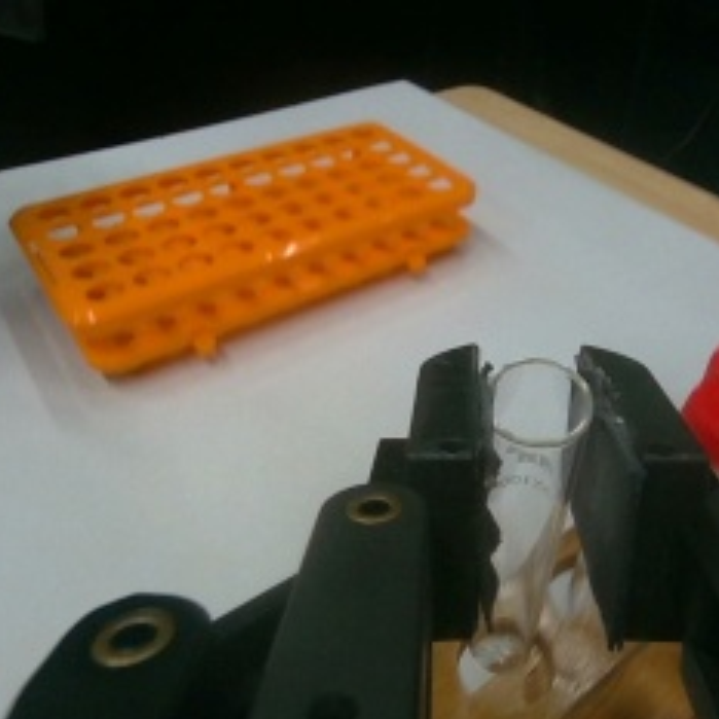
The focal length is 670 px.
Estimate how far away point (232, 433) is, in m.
0.319
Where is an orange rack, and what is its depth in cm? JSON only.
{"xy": [183, 254], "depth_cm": 34.4}
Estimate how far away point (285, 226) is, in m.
0.369
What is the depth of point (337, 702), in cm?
4.8
